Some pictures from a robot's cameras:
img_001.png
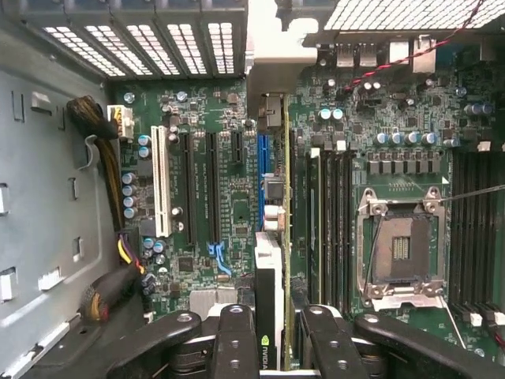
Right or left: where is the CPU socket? right
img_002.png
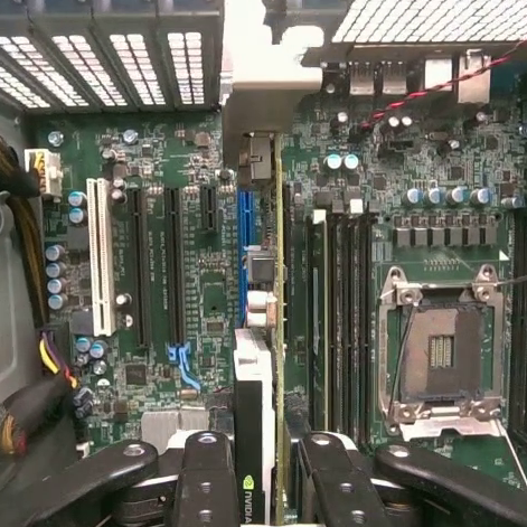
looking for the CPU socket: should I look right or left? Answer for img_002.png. right
